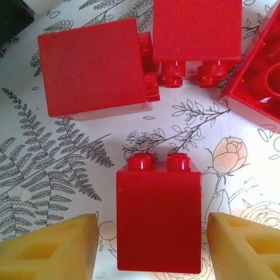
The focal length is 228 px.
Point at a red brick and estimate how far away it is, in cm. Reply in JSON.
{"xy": [159, 218], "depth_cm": 8.4}
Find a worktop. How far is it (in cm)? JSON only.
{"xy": [29, 169], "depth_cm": 12.1}
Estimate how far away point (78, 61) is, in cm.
8.5
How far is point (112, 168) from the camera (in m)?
0.12
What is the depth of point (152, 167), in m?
0.09
